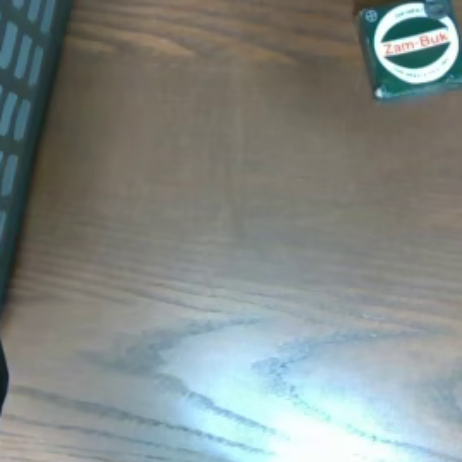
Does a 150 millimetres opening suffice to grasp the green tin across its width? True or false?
true

